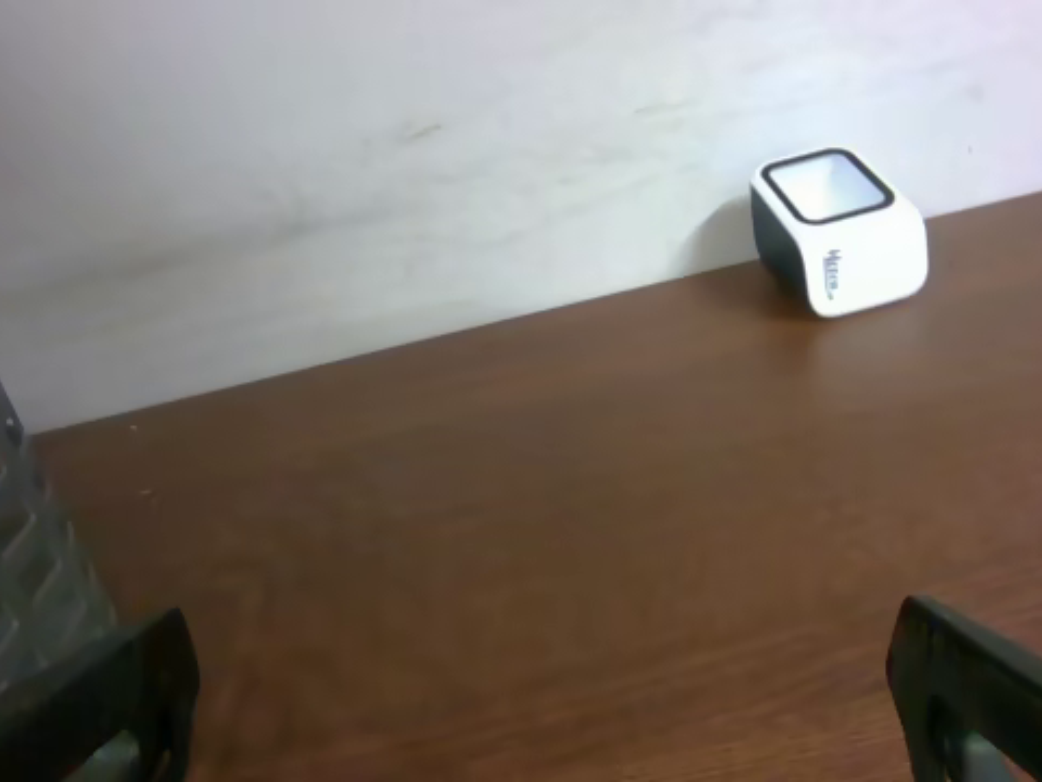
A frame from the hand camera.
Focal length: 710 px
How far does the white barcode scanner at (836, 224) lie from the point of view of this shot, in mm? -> Somewhere near 484 mm.
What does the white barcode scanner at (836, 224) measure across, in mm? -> 112 mm, roughly.
